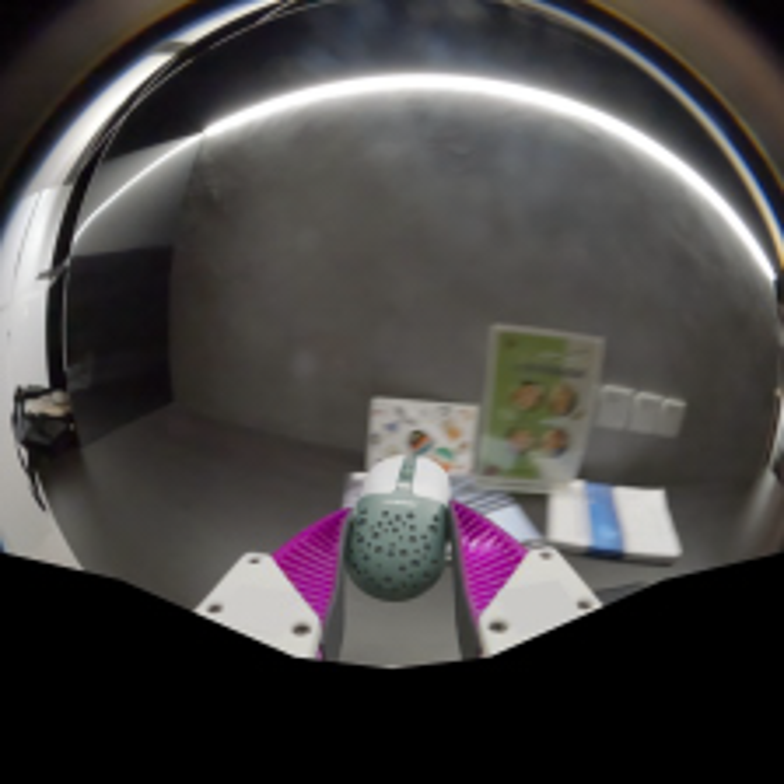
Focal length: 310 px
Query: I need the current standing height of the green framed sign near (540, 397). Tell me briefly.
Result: It's 31.6 cm tall.
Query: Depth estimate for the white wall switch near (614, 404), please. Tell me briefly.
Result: Close to 54.1 cm.
